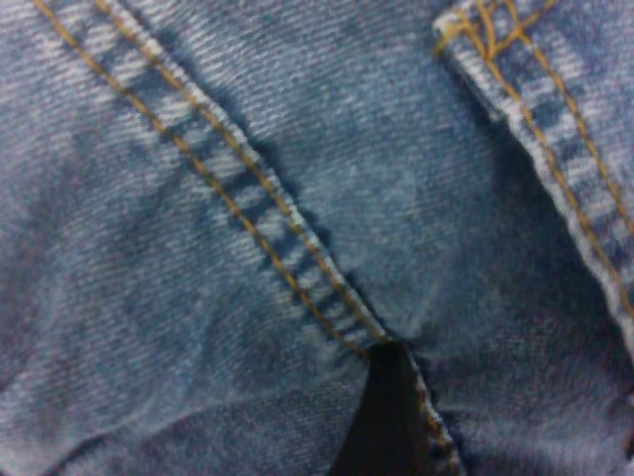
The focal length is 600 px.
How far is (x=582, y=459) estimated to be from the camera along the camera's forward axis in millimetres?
119

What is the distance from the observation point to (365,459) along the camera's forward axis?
8.4 centimetres

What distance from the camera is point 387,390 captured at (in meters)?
0.103

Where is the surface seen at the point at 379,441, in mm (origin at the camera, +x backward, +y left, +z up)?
(-89, -8, -29)

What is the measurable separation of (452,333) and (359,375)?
2.0cm

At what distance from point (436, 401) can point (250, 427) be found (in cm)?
3.7

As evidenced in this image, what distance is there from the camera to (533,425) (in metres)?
0.117

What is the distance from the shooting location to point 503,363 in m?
0.114

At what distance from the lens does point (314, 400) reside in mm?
118

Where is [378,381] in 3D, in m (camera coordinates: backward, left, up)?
(-0.108, -0.010, -0.024)

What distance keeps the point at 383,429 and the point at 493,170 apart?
49 millimetres

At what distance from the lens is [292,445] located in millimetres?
120

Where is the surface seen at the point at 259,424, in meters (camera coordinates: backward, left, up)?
(-0.120, 0.013, -0.035)

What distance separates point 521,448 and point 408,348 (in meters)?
0.030

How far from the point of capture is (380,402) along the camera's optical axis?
99mm

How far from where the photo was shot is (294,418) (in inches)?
4.70
